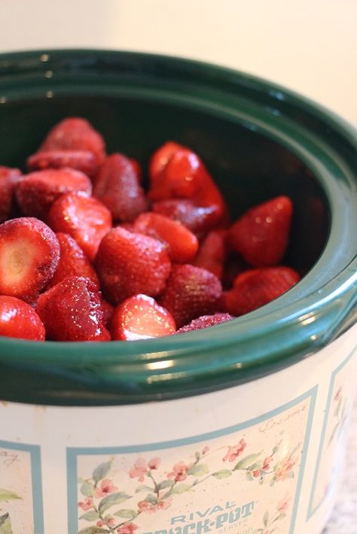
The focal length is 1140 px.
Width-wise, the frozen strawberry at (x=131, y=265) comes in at 0.030 meters.
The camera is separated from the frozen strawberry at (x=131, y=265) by 0.475 meters.
